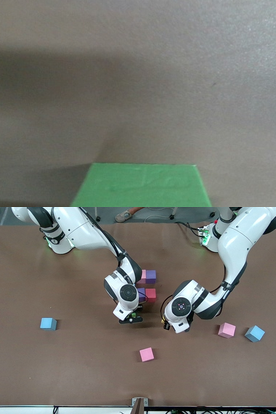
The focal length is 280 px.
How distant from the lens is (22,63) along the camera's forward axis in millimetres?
157

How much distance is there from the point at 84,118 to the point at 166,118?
0.05 meters

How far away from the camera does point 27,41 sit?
0.15 metres

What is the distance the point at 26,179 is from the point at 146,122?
3.09 inches

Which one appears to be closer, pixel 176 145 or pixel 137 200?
pixel 137 200

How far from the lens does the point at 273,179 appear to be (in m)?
0.16

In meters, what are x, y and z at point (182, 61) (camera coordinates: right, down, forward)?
(0.024, -0.022, 0.152)

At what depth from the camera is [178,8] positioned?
0.485 ft

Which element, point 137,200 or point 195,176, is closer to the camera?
point 137,200

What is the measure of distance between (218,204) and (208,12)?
111mm

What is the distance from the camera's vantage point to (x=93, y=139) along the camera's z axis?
16.2cm

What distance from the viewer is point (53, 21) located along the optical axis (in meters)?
0.15

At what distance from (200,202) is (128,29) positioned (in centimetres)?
9.4

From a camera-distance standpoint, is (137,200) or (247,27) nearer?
(137,200)

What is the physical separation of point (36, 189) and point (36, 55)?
0.08m

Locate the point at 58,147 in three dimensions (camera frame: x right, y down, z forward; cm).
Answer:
(-4.5, 2.5, 16.4)

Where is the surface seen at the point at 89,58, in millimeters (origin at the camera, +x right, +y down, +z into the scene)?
(-25, -24, 155)

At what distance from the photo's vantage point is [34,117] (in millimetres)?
162

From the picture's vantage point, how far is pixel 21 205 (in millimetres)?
171

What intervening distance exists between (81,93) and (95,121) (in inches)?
0.68

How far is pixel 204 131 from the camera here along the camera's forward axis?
0.16 meters
